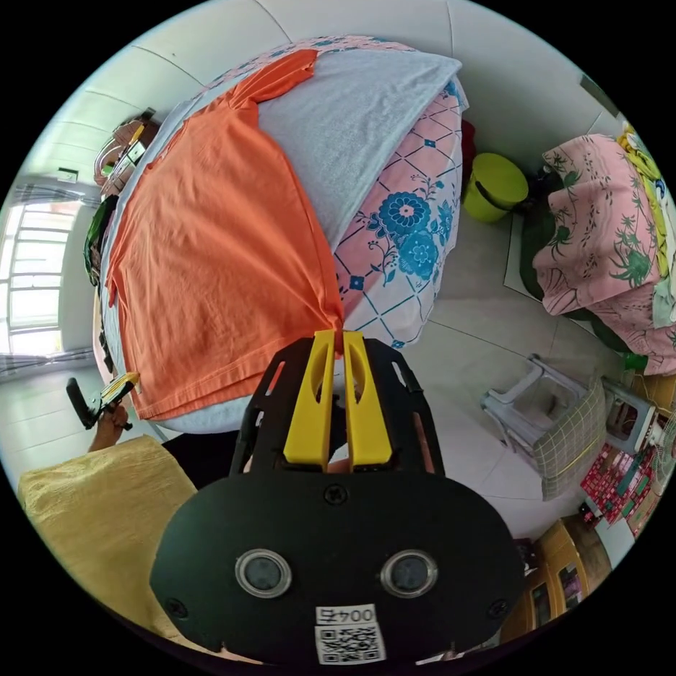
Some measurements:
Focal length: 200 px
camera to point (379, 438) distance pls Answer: I'd estimate 0.063 metres.
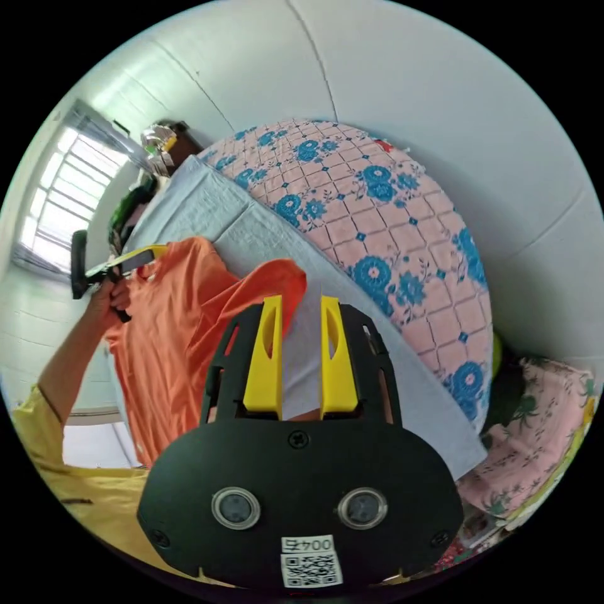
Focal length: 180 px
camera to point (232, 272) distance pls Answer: I'd estimate 0.249 metres.
